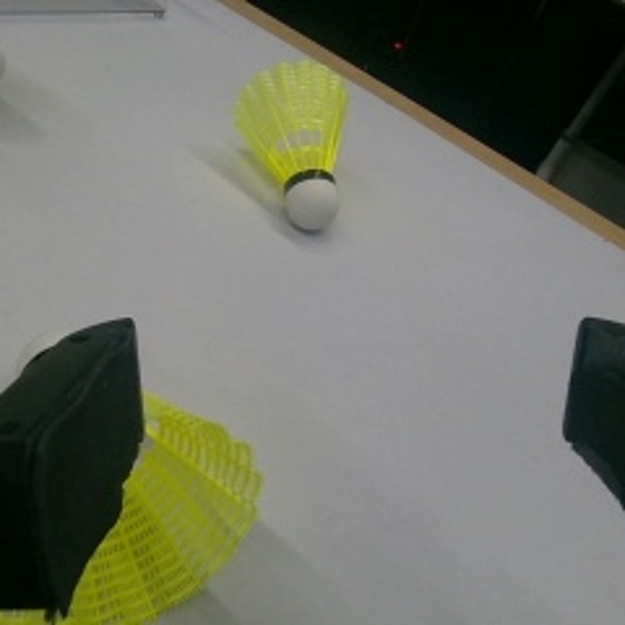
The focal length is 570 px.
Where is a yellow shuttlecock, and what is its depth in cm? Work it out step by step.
Location: (290, 105)
Endpoints: (245, 138), (336, 147)
Size in pixels = √((336 - 245)² + (147 - 138)²) = 91 px
Real size ≈ 4.9 cm
Distance from the camera = focal length · real size / size in pixels = 570 · 4.9 / 91 = 30.7 cm
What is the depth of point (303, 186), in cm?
27.5
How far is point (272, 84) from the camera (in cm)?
28.5
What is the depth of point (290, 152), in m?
0.283
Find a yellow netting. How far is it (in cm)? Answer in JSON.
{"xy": [196, 480], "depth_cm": 14.9}
